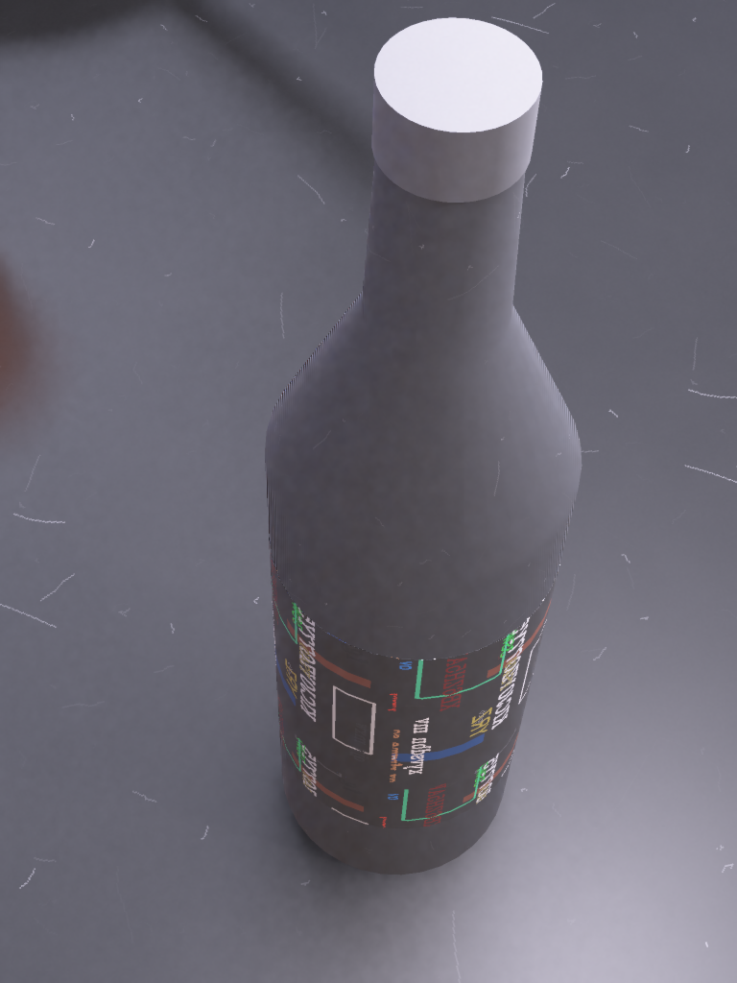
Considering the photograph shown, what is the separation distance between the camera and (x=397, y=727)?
41.1 centimetres

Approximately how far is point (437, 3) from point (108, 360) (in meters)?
0.261

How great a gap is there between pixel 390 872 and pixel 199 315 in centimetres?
24.8

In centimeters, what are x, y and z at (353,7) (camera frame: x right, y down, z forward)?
(-0.7, -23.3, 74.3)

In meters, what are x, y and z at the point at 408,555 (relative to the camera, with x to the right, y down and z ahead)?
(0.009, 0.014, 0.345)

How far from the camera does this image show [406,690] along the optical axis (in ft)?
1.291

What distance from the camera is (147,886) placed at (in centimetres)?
50.0

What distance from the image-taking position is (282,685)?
0.445 meters

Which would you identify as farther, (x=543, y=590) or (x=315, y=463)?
(x=543, y=590)

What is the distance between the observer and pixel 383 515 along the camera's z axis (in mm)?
341

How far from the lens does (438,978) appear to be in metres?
0.486

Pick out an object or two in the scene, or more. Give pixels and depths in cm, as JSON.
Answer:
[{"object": "bottle", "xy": [420, 477], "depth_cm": 33.4}]

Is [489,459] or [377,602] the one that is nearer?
[489,459]

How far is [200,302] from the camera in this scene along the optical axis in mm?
638

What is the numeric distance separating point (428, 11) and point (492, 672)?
443mm

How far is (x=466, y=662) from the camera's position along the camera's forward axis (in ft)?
1.264

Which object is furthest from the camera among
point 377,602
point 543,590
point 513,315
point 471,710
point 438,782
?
point 438,782

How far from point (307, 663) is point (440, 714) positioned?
0.123 feet
